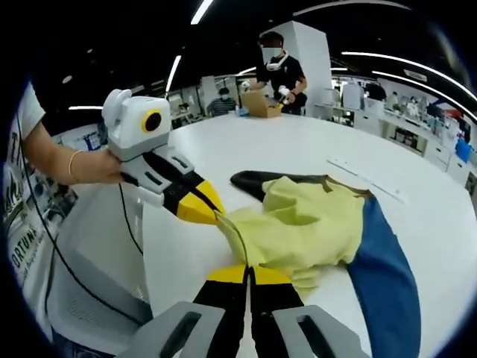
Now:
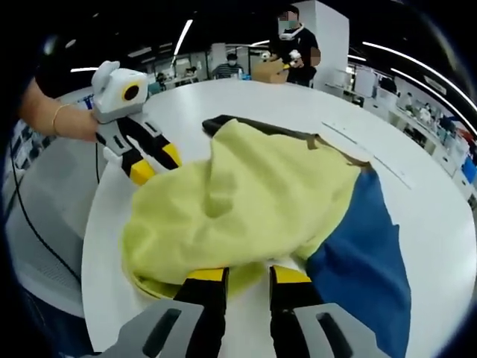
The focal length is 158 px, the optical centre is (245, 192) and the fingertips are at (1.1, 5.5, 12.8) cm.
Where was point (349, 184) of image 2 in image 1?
[359, 213]
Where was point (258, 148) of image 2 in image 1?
[294, 199]
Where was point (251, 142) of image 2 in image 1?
[288, 196]
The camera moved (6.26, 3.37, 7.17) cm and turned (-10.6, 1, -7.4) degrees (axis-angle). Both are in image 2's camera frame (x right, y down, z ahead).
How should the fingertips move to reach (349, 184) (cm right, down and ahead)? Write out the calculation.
Same point in image 1: (359, 213)
Lens distortion: too large to triangulate
Depth ≈ 18.2 cm
Right of the camera ≈ 14.0 cm
Down from the camera ≈ -1.0 cm
Offset = (right, down, depth) − fingertips = (14.0, -1.0, 18.2) − (1.1, 5.5, 12.8) = (12.9, -6.5, 5.4) cm
Between the fingers? no
